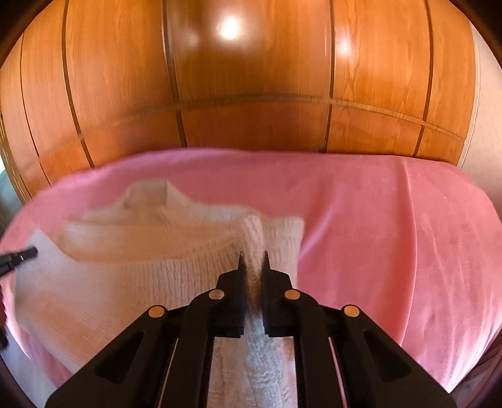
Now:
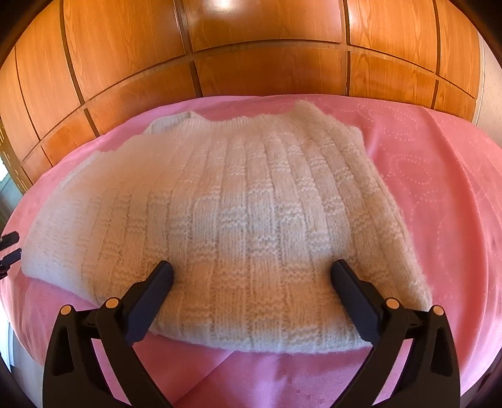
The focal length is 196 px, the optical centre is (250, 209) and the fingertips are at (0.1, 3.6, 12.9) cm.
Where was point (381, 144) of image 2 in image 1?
[332, 223]
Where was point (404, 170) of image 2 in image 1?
[345, 253]
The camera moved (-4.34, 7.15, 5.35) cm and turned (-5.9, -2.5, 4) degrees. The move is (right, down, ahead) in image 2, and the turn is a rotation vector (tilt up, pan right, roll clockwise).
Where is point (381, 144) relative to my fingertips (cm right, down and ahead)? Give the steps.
In image 1: (332, 223)
Lens distortion: too large to triangulate
Estimated depth ≈ 21.3 cm
Right of the camera ≈ 18.0 cm
Down from the camera ≈ -8.9 cm
Offset = (right, down, depth) - fingertips = (18.0, -8.9, 21.3) - (0.1, 3.6, 12.9) = (17.9, -12.5, 8.4) cm
Between the fingers? no
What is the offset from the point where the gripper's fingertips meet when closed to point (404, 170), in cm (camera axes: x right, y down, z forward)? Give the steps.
In image 1: (345, 253)
Lens distortion: too large to triangulate
Estimated depth ≈ 18.0 cm
Right of the camera ≈ 18.8 cm
Down from the camera ≈ -4.7 cm
Offset = (right, down, depth) - fingertips = (18.8, -4.7, 18.0) - (0.1, 3.6, 12.9) = (18.7, -8.3, 5.1) cm
Between the fingers? no
